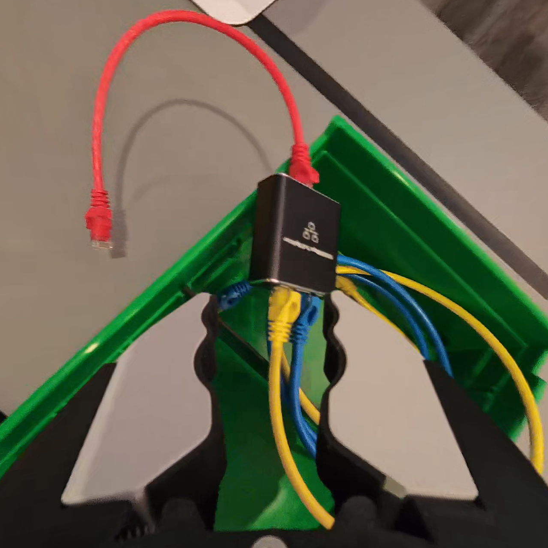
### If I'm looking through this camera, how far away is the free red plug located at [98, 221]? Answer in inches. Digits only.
9

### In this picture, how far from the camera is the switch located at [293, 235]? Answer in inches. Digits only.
7

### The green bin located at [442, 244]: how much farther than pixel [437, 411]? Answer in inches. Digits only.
7

